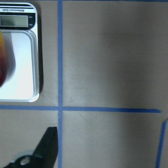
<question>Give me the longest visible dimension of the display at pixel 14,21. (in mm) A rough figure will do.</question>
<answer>Looks like 55 mm.</answer>
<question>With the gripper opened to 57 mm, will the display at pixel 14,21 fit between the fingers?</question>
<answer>yes</answer>
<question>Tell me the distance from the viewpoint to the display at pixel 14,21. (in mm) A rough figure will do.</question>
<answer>About 376 mm from the camera.</answer>
